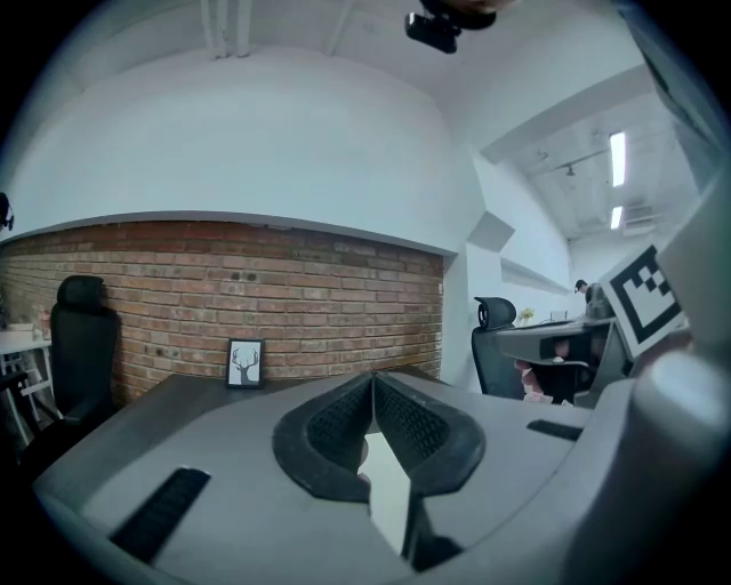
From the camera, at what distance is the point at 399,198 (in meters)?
0.78

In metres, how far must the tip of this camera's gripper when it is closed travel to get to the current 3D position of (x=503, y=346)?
0.13

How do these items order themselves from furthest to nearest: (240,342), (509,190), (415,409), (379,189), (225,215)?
(509,190) → (379,189) → (240,342) → (225,215) → (415,409)

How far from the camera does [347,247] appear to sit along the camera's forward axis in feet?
2.67

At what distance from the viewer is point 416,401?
7.1 centimetres

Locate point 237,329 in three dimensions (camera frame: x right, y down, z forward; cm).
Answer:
(-54.7, 16.0, 60.2)

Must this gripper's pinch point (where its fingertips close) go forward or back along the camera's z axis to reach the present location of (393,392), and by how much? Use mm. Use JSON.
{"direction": "back", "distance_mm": 23}

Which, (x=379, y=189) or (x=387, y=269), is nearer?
(x=379, y=189)

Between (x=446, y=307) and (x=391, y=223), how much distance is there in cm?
62.0

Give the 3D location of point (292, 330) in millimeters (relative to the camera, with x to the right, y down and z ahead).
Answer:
(-328, 172, 696)

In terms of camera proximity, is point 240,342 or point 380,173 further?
point 380,173

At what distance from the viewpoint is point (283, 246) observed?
699 millimetres

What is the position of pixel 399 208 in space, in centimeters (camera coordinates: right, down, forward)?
(14.5, -39.8, 77.5)

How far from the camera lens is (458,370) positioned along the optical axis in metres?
0.89

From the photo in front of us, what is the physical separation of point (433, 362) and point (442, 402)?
3.502ft

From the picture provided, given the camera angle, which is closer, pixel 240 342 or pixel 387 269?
pixel 240 342

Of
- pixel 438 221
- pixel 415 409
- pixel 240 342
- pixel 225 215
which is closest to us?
pixel 415 409

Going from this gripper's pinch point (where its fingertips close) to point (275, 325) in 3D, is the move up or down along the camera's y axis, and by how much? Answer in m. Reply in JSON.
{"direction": "down", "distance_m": 0.091}

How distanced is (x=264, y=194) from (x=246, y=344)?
0.60 m

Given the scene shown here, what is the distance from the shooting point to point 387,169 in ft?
2.51

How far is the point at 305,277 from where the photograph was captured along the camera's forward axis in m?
0.73

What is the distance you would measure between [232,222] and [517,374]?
5.265 ft

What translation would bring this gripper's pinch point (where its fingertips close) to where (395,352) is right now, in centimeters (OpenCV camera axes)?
(13.5, 27.7, 77.6)

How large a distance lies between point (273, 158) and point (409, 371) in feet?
3.85

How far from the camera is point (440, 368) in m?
1.01

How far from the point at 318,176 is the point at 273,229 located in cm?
29.9

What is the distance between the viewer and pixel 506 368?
67.4 cm
